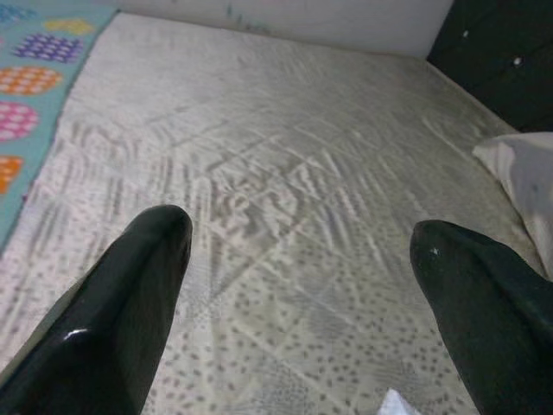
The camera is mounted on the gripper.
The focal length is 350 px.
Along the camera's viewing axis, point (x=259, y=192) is 60.4 centimeters out.
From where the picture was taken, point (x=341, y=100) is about 97.6 centimeters away.
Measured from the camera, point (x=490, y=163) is 84.9 centimeters away.
